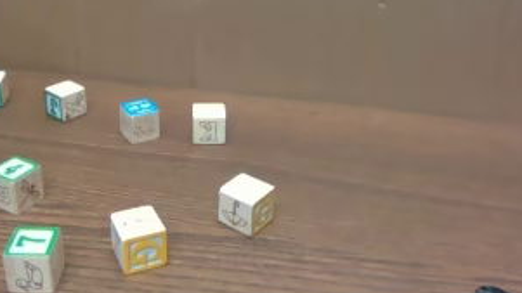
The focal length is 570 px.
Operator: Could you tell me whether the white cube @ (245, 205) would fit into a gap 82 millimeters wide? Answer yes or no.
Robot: yes
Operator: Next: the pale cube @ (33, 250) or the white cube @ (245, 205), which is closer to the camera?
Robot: the pale cube
